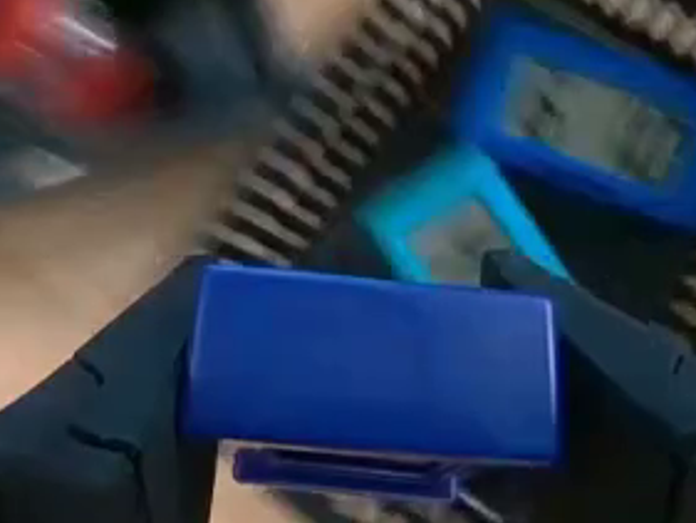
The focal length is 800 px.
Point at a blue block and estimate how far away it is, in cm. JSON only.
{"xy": [348, 368], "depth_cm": 7.3}
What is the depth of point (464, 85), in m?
0.215
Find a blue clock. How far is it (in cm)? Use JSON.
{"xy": [588, 117], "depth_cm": 20.6}
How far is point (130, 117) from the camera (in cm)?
23.3
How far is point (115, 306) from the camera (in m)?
0.233
